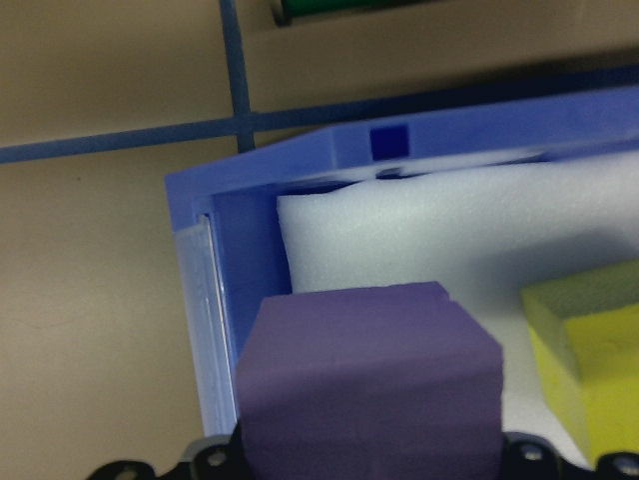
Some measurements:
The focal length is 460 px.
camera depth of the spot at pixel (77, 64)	26.2 cm.
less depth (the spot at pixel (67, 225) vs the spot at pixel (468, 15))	The spot at pixel (468, 15).
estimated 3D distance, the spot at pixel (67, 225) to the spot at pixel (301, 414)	23.0 cm.
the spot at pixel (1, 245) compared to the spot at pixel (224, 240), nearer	The spot at pixel (224, 240).
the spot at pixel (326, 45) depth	24.5 cm.
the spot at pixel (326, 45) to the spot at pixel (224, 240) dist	12.0 cm.
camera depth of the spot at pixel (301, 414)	10.6 cm.
